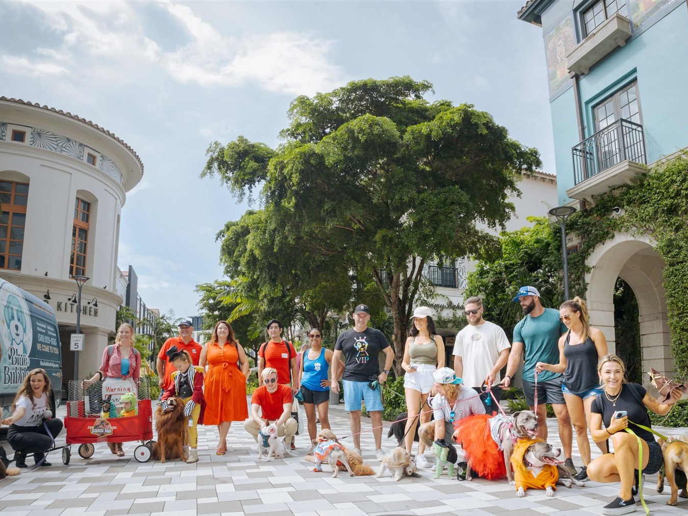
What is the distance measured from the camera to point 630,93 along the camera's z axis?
13268 mm

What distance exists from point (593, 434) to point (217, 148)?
12576 mm

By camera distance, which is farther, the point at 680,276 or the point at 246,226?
the point at 246,226

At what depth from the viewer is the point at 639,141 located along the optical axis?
41.7ft

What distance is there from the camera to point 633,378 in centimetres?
1629

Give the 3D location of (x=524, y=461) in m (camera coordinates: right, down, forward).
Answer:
(1.66, 1.88, 5.08)

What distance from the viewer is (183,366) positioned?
285 inches

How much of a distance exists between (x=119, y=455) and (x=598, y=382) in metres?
6.10

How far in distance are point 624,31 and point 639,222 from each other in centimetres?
453

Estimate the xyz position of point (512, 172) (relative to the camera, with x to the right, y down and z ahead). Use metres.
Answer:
(4.36, -2.22, 14.26)

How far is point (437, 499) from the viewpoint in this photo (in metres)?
4.84

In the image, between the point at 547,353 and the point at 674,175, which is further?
the point at 674,175

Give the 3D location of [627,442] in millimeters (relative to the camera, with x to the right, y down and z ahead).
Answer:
(2239, 1454, 4373)

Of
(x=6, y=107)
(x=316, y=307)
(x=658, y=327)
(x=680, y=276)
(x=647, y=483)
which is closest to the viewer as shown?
(x=647, y=483)

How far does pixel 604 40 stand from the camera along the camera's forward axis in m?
13.2

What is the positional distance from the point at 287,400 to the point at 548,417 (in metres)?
8.21

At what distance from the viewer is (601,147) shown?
1370 cm

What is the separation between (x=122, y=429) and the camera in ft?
23.1

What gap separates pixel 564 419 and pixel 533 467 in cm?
105

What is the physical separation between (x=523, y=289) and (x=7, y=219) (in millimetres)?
26655

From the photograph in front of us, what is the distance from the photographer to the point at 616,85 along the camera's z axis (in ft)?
44.2

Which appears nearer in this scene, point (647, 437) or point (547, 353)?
point (647, 437)

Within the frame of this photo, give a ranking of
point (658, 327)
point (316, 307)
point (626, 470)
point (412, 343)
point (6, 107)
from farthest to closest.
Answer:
point (6, 107) → point (316, 307) → point (658, 327) → point (412, 343) → point (626, 470)
